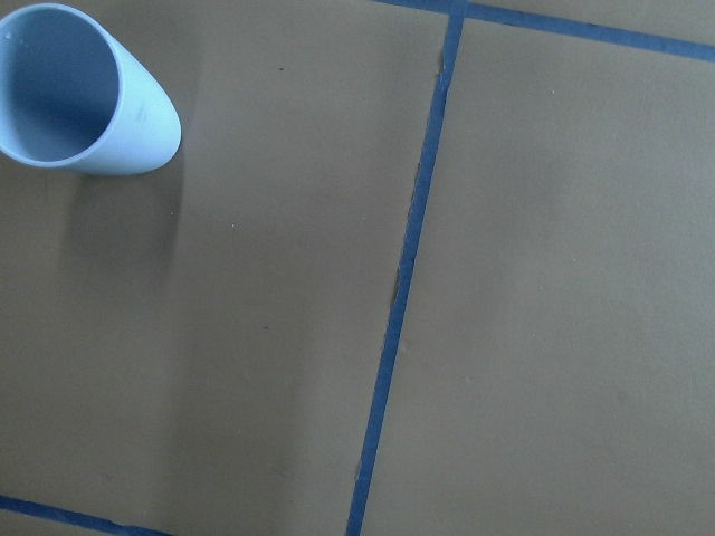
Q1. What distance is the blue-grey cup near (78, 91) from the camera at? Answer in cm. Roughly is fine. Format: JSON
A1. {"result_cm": 32}

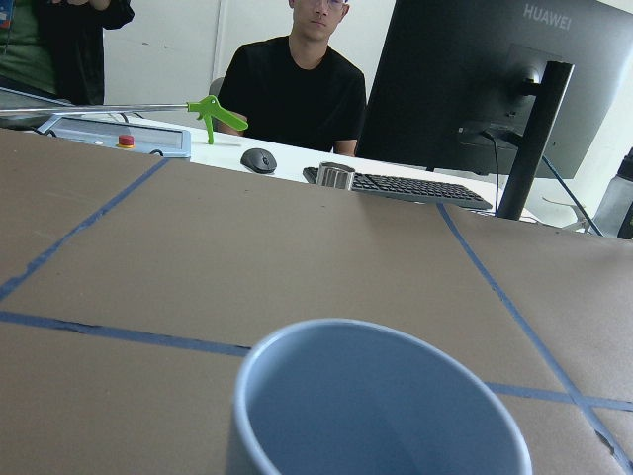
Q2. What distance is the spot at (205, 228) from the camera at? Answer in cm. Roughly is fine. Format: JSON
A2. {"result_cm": 46}

